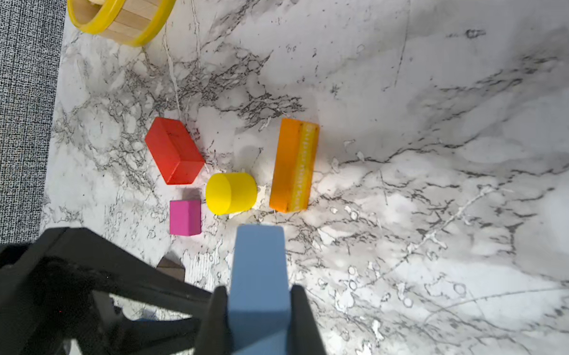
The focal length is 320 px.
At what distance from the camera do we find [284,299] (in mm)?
82

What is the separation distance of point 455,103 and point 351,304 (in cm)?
13.0

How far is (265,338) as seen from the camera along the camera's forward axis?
0.081m

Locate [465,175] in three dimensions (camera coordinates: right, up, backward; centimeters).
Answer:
(9.5, 0.3, -17.8)

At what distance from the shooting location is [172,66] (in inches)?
13.12

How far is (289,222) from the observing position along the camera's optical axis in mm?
246

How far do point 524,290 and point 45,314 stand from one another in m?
0.211

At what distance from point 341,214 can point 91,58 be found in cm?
45.8

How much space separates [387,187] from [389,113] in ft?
0.139

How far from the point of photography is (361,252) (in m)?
0.213

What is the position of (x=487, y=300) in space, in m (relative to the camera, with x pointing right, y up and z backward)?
(0.100, -0.055, -0.177)

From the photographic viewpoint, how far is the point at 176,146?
287 mm

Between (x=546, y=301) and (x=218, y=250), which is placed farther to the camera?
(x=218, y=250)

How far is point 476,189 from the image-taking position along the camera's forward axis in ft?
0.576

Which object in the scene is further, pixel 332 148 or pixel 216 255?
pixel 216 255

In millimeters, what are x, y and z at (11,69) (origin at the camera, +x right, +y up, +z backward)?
(-514, 189, -547)

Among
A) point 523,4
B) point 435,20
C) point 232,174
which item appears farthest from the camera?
point 232,174

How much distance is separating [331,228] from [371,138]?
0.063 m

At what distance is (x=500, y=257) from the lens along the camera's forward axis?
0.172 m

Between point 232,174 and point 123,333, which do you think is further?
point 232,174

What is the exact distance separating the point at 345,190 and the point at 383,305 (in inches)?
2.58

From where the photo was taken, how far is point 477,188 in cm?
17.5

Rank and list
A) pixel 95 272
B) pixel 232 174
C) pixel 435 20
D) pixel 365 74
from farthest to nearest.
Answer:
1. pixel 232 174
2. pixel 365 74
3. pixel 435 20
4. pixel 95 272
